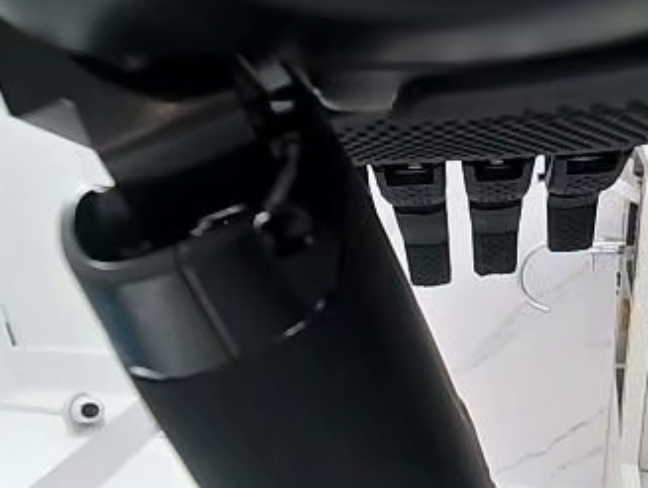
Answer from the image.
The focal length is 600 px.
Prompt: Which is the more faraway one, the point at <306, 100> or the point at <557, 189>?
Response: point at <557, 189>

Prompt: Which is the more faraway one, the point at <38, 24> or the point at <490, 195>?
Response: point at <490, 195>

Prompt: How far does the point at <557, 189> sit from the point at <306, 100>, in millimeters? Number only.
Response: 107

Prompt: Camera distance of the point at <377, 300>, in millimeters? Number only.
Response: 77

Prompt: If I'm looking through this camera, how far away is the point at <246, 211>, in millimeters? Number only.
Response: 68

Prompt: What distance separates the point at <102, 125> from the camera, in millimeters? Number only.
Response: 67

